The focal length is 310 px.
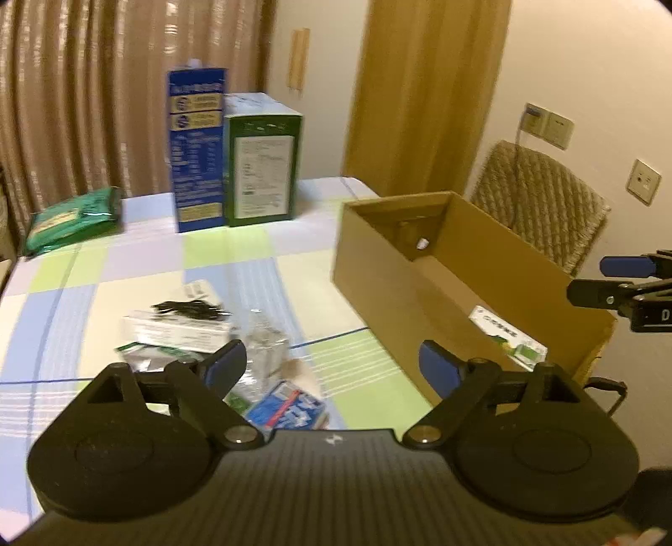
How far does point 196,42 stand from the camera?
976 mm

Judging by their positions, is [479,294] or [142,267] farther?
[479,294]

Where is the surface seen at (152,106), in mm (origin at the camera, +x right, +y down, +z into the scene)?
(-802, -718, 1079)

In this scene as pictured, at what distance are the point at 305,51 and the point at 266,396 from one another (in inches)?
39.34

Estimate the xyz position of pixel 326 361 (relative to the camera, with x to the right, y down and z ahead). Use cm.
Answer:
(-0.7, 10.8, 35.1)

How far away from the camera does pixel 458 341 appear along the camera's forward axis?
0.26 metres

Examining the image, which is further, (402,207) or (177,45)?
(177,45)

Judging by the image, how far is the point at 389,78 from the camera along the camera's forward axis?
0.65 meters

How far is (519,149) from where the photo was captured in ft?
2.43

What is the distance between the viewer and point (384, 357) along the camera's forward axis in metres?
0.37

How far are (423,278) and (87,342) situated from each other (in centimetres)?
40.5

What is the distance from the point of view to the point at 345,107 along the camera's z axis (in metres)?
0.71

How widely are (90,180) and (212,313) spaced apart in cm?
129.0

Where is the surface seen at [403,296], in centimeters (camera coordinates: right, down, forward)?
(7.3, 2.9, 31.7)

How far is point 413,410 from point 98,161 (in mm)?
1476

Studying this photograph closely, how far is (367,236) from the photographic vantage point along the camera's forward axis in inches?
13.86

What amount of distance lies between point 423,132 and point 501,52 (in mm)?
420

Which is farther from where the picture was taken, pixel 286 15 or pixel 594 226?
pixel 286 15

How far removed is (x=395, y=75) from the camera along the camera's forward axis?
653 mm

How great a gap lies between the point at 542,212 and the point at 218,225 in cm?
79.8

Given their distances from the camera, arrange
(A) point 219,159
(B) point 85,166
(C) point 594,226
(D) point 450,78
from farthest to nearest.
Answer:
(B) point 85,166
(D) point 450,78
(C) point 594,226
(A) point 219,159

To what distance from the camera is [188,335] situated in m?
0.30

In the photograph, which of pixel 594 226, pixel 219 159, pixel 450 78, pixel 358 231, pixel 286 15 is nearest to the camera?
pixel 358 231
